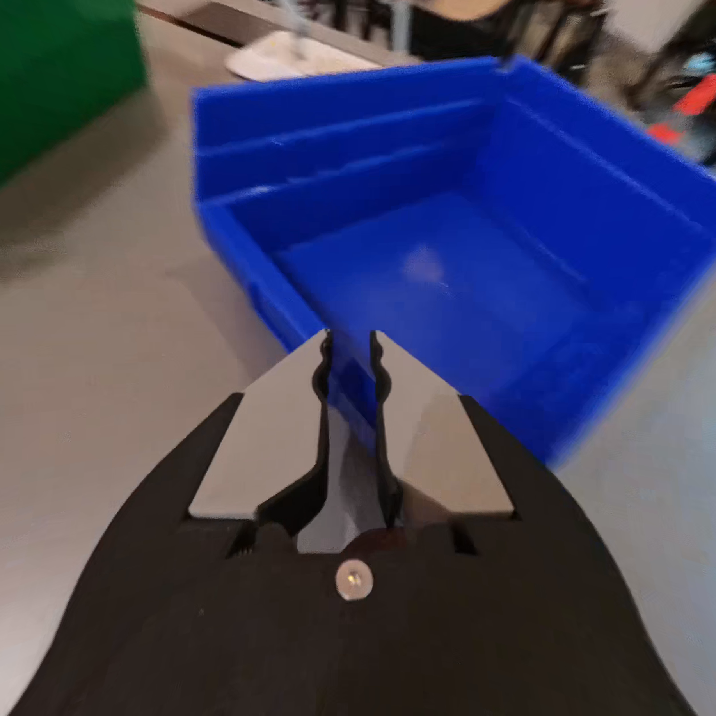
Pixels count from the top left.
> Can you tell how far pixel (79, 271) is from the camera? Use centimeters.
20.2cm.
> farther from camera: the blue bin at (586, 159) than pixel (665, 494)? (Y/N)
Y.
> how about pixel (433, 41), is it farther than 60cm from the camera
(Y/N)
Y.
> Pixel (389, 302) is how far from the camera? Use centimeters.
23.2cm.
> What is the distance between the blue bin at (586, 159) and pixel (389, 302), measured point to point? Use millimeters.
185mm.
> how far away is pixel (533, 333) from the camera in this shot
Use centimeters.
24.4cm.
